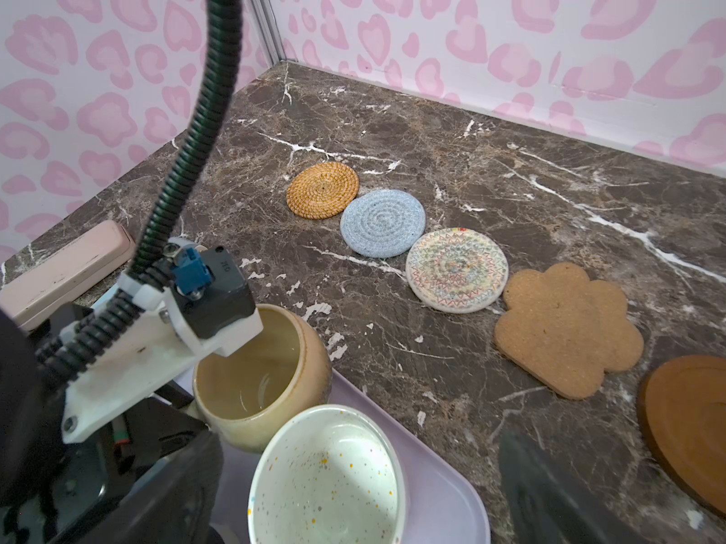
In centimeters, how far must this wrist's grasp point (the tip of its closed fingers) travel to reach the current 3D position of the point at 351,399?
19.9

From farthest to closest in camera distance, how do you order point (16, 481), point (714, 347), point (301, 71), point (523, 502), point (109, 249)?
point (301, 71) > point (109, 249) > point (714, 347) > point (16, 481) > point (523, 502)

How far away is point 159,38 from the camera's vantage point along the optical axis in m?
0.560

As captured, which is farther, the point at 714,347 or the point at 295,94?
the point at 295,94

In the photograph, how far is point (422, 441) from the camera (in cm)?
26.3

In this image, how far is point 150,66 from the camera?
1.866ft

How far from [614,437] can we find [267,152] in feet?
1.796

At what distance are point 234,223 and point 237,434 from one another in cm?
30.2

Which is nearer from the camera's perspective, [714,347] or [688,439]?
[688,439]

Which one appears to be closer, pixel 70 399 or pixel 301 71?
pixel 70 399

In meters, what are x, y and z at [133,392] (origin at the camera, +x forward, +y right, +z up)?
(0.136, -0.103, -0.051)

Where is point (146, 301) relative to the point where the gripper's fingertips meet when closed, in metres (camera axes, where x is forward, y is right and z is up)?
(0.024, -0.082, 0.039)

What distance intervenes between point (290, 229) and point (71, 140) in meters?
0.456

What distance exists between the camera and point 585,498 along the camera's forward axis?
0.065 metres

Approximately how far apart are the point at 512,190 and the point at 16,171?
2.513ft

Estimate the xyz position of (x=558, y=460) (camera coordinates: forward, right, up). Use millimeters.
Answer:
(242, 153, -138)

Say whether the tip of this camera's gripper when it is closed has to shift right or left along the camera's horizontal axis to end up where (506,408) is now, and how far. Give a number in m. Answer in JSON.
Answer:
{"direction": "right", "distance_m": 0.126}

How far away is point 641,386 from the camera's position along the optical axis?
0.842ft

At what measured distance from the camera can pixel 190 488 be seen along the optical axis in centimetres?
7.8

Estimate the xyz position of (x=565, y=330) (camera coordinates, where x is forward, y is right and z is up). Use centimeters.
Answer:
(28.6, 18.6, -5.0)

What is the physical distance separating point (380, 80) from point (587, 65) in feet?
1.124

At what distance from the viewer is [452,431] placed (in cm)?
26.3

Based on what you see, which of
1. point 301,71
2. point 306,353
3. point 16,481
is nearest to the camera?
point 16,481

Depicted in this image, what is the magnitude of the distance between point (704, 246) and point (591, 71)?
0.236 meters

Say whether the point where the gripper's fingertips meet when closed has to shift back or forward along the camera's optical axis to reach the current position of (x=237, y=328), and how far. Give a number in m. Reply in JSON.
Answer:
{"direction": "forward", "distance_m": 0.065}

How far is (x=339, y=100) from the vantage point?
56.4 centimetres

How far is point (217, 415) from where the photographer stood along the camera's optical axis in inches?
8.40
